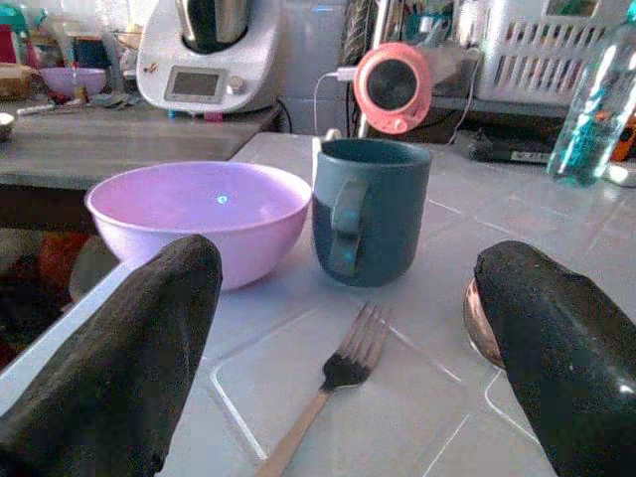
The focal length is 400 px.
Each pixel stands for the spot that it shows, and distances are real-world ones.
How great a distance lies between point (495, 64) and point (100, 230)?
665 mm

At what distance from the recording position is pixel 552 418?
0.233ft

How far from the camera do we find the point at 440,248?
13.58 inches

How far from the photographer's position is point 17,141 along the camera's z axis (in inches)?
22.92

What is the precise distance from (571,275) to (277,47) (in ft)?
2.77

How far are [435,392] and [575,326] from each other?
0.483ft

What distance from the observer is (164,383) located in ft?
0.22

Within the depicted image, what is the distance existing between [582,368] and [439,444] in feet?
0.42

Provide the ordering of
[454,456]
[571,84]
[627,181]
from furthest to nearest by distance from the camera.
1. [571,84]
2. [627,181]
3. [454,456]

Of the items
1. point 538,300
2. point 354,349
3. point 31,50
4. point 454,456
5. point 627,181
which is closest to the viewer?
point 538,300

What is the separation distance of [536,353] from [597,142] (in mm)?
557

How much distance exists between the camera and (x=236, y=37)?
0.80 meters

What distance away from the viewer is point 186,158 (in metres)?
0.55

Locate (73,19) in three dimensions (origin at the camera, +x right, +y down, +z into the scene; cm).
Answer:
(-58.4, -51.1, 97.0)

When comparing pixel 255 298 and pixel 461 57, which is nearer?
pixel 255 298

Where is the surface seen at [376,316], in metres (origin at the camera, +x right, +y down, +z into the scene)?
(0.036, 0.051, 0.246)

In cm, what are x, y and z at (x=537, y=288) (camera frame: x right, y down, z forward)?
(4.2, 1.1, 7.6)

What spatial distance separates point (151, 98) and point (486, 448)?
80.9 centimetres

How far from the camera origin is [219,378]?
192 mm

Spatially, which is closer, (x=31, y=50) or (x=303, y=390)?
(x=303, y=390)

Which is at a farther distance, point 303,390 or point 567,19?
point 567,19

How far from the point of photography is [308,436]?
16.8 cm

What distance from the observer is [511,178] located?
1.819ft
